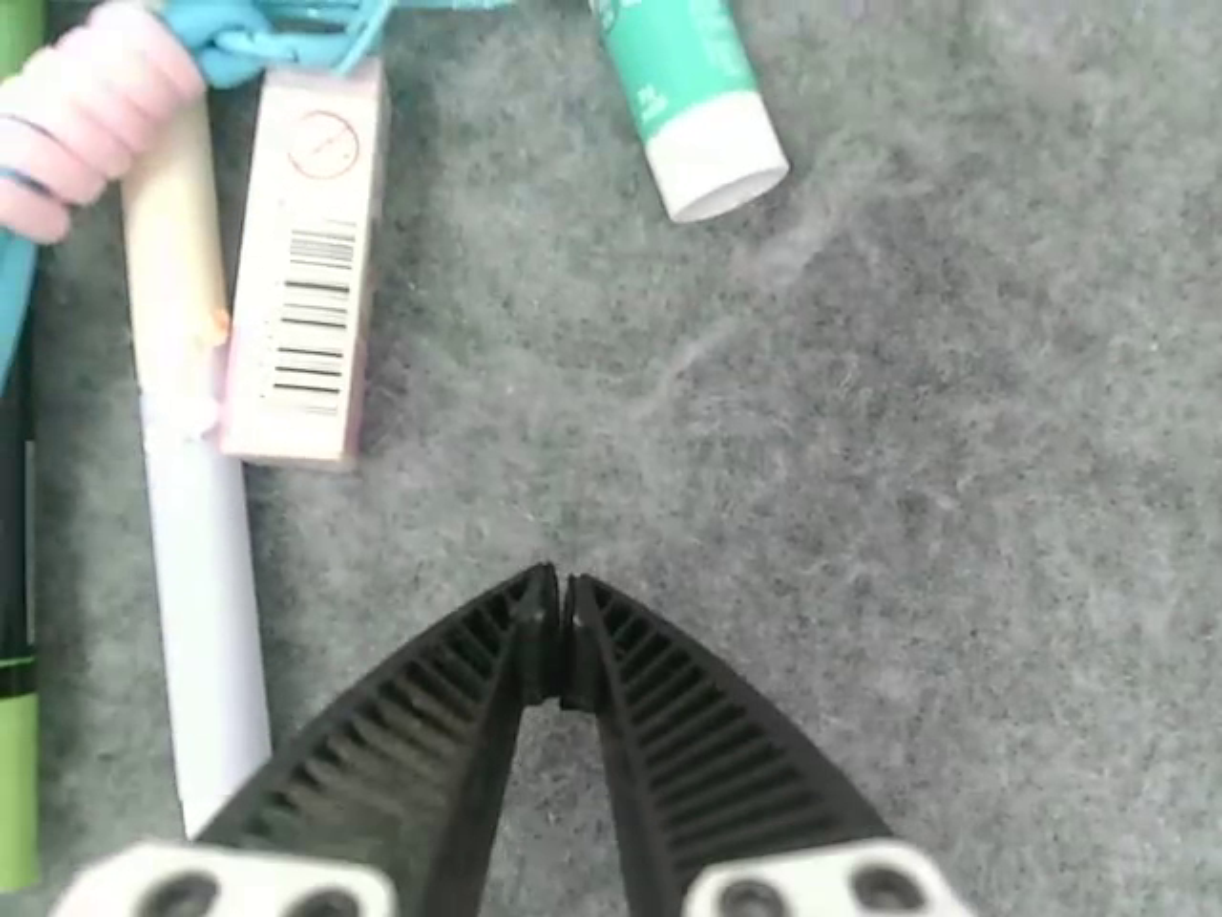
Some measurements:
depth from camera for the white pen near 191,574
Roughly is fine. 13 cm
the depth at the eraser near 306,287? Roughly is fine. 14 cm
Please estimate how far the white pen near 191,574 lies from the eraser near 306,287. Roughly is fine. 5 cm
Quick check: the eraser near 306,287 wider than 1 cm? Yes
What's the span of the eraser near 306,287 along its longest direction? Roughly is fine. 6 cm
